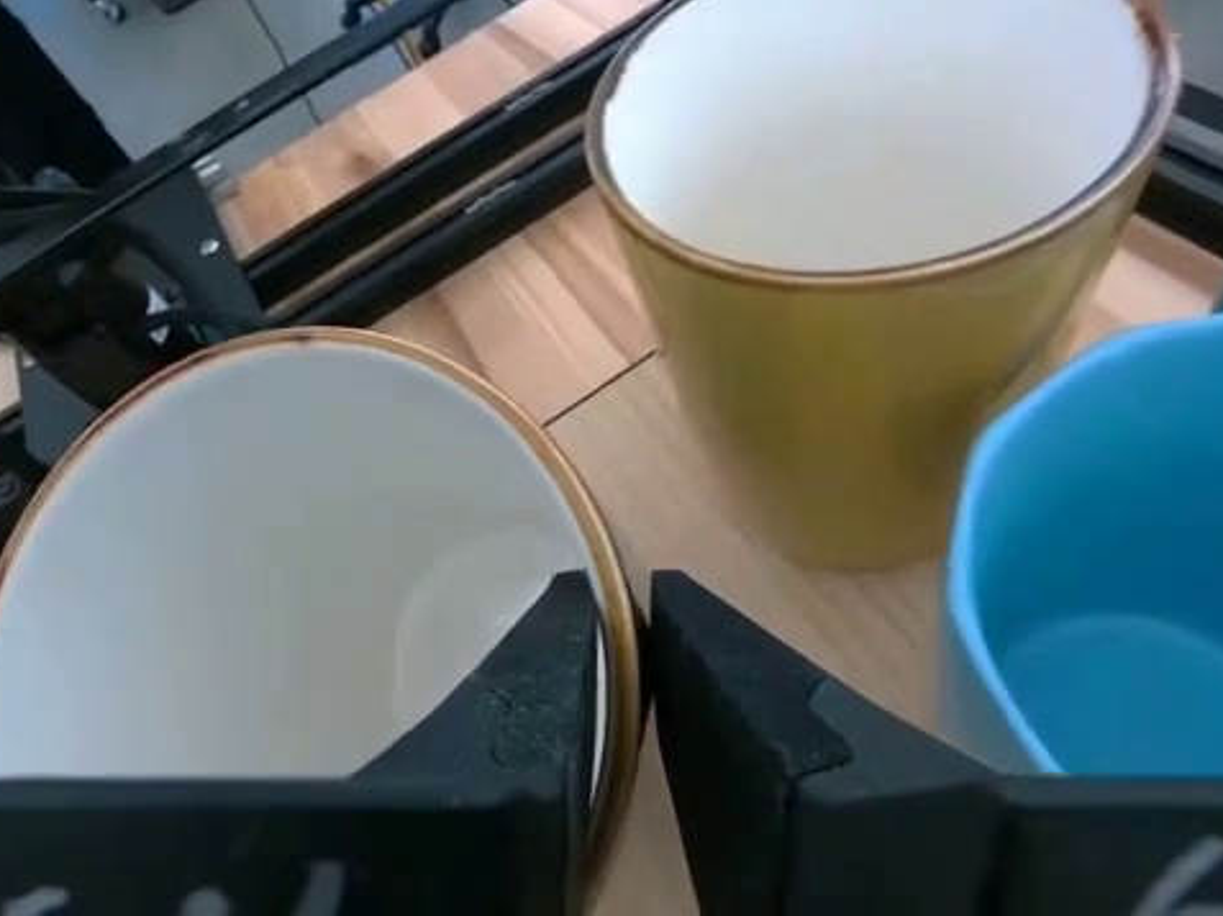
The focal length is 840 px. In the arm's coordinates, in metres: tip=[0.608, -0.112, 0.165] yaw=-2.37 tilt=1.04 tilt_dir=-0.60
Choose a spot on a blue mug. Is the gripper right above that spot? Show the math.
Blue mug: pixel (1173, 583)
Going straight down, the gripper lands at: (629, 601)
Error right in the picture: about 0.095 m
Error up in the picture: about 0.032 m
Picture right, in the arm's axes = (cos(yaw), sin(yaw)) = (cos(-2.37), sin(-2.37)) = (-0.717, -0.697)
Picture up, in the arm's axes = (-sin(yaw), cos(yaw)) = (0.697, -0.717)
Move = error right * picture right + error up * picture up = 0.095 * (-0.717, -0.697) + 0.032 * (0.697, -0.717) = (-0.046, -0.089) m
New position = tip + move = (0.608, -0.112) + (-0.046, -0.089) = (0.562, -0.201) m
Length of the move = sqrt((-0.046)^2 + (-0.089)^2) = 0.100 m
Lined up (within 0.02 m)? 0.100 >= 0.02, so no
